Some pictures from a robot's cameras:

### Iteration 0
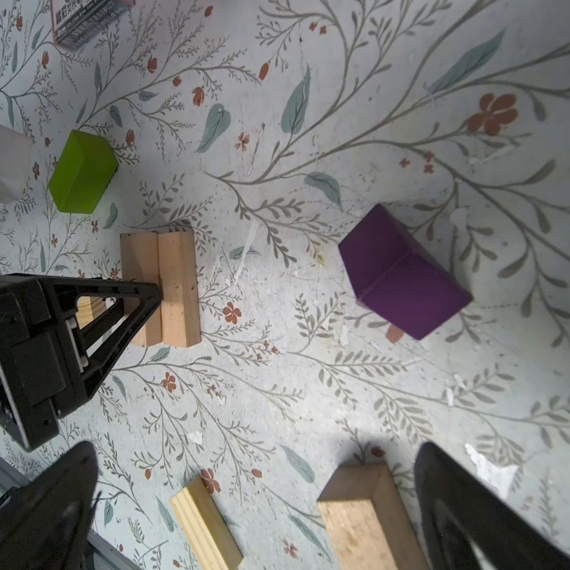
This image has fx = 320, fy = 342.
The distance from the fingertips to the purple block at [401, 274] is 85 mm.

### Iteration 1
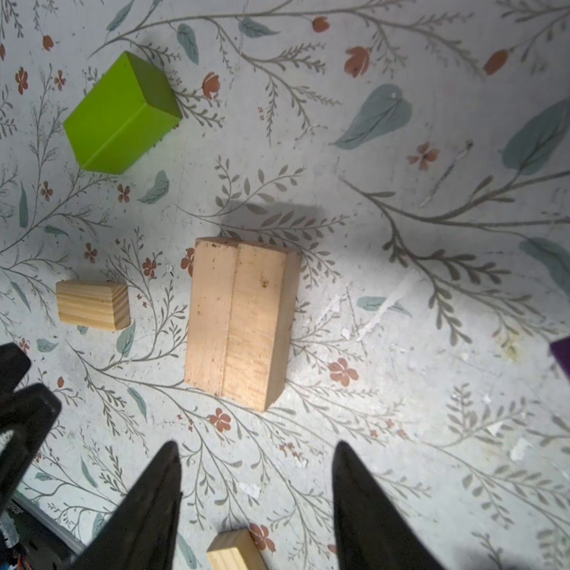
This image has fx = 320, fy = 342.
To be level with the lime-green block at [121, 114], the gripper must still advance 126 mm.

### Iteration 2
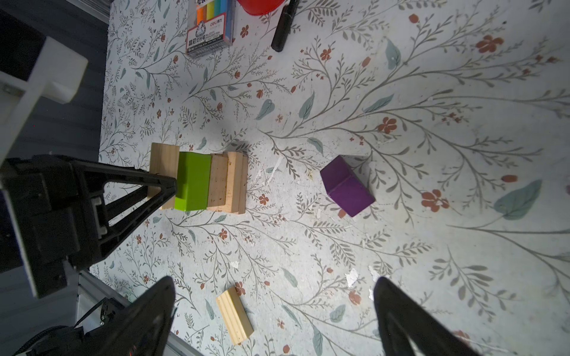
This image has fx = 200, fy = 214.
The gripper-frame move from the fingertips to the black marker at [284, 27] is 15 mm right, 128 mm up and 239 mm forward.
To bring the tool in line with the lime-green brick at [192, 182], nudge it left.

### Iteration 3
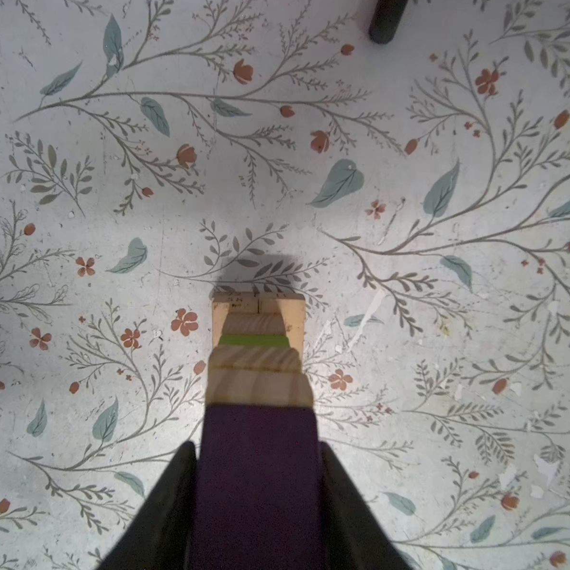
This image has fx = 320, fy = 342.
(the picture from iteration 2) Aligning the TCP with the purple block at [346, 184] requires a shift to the right.
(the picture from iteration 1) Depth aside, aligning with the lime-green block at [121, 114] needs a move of 69 mm left and 82 mm up.
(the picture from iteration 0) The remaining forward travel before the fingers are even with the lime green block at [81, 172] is 204 mm.
